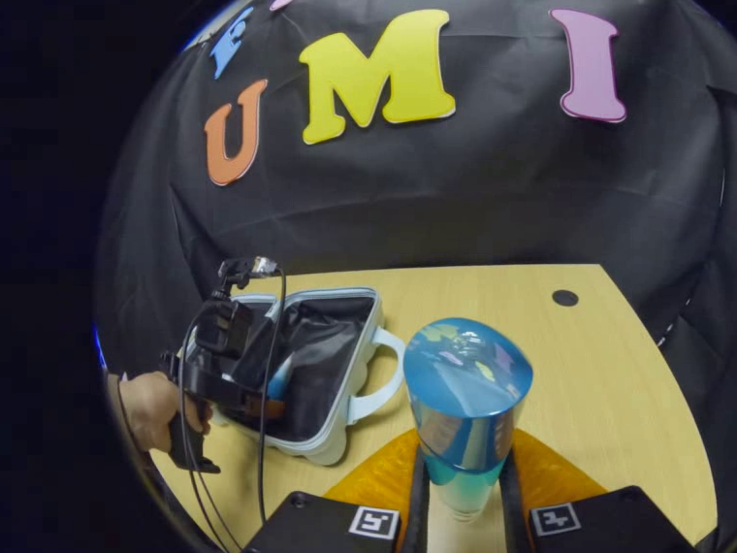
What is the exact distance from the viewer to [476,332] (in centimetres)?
8.2

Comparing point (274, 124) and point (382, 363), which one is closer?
point (382, 363)

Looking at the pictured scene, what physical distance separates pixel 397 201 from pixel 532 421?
57.9 centimetres

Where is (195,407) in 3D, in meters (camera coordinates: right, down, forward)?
(-0.214, 0.153, 0.298)

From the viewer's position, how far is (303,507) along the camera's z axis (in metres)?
0.063

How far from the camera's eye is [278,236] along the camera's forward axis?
82.8cm

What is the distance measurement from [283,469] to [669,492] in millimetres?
545

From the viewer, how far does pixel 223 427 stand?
473 mm

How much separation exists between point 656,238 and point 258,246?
1074mm

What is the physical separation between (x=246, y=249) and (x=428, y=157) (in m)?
0.564

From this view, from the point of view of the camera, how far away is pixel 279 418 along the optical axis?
407mm

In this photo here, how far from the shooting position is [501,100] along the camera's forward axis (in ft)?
1.749

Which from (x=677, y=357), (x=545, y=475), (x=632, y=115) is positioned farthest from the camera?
(x=677, y=357)

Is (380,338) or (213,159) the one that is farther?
(213,159)

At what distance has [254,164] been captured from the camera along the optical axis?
75.0cm

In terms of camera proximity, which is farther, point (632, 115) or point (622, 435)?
point (632, 115)

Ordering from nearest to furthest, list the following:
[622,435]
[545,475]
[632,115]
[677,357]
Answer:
[545,475] → [622,435] → [632,115] → [677,357]

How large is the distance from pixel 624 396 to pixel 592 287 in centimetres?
33.2

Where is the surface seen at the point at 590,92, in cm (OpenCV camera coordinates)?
(41.2, -48.0, 45.2)

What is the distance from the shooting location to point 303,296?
63.8 centimetres

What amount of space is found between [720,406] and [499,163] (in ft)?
3.406

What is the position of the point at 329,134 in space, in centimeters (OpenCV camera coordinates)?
(-11.3, -37.5, 67.9)

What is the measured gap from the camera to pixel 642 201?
540 mm
